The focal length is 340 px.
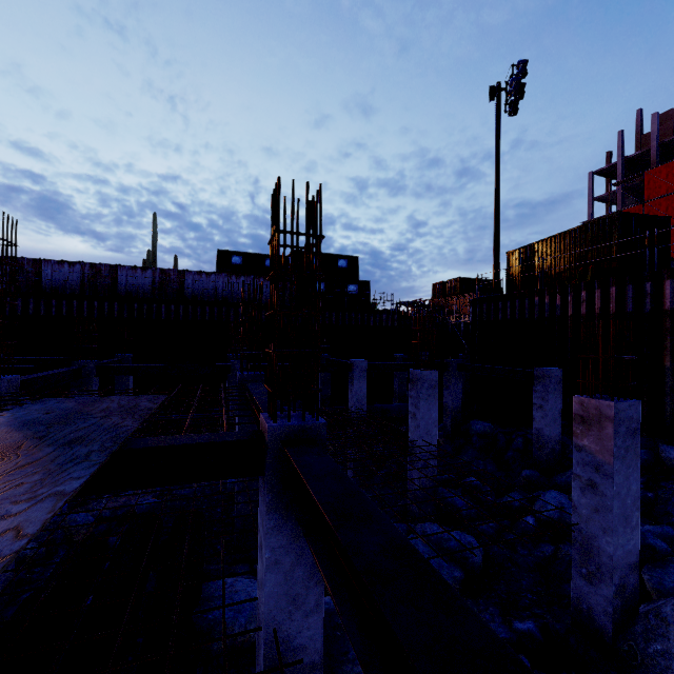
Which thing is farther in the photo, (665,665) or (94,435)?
(665,665)

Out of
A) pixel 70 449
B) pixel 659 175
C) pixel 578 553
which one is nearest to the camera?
pixel 70 449

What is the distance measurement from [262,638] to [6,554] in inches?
112

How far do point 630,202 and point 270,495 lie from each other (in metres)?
70.5

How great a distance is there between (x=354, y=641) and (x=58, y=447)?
2.83 m

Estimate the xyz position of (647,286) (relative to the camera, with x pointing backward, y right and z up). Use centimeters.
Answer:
(-1079, 993, 160)

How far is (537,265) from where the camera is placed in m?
16.3

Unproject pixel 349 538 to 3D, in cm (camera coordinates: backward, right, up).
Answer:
(-169, 6, -101)

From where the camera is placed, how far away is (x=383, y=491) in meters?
12.4

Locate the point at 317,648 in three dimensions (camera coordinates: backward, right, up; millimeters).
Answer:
(-3428, -198, -3165)

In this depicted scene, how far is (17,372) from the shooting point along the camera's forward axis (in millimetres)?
10805

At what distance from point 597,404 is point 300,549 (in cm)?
481

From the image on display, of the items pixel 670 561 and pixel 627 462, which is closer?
pixel 627 462

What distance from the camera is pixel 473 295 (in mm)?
34688

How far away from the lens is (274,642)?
3.28 m

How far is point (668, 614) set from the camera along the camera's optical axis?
4.51 meters

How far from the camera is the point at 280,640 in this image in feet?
10.8

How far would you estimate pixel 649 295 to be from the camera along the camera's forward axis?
10734mm

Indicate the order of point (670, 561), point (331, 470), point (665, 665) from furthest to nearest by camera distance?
point (670, 561) → point (665, 665) → point (331, 470)

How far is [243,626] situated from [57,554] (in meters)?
7.05

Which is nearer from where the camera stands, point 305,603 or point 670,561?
point 305,603

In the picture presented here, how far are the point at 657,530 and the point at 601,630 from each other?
168 inches

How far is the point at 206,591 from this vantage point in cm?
534
